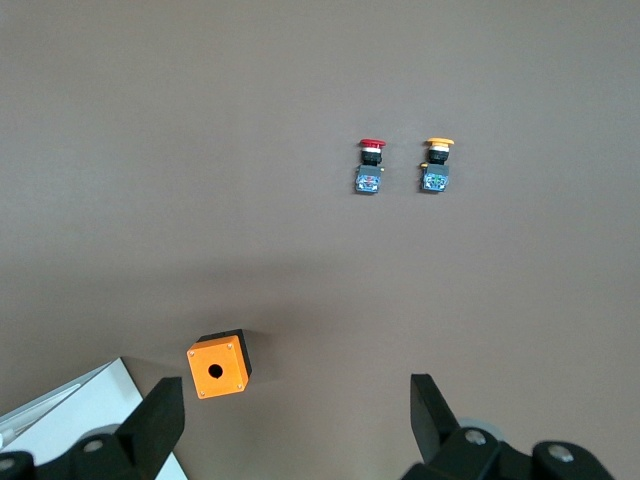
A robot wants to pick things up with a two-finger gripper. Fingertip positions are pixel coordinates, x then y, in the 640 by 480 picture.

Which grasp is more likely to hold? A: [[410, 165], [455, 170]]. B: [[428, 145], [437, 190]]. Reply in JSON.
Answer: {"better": "A", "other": "too_narrow"}

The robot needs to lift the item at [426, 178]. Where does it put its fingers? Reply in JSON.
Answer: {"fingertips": [[414, 164], [451, 168]]}

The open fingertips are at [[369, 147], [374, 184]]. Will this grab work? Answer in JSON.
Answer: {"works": false, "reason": "too_narrow"}

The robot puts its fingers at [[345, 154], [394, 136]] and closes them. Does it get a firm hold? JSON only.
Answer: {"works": true}

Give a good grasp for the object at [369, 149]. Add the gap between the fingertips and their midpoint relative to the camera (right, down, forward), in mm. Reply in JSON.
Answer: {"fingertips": [[351, 164], [388, 169]], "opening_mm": 56, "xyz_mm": [73, -113, 588]}

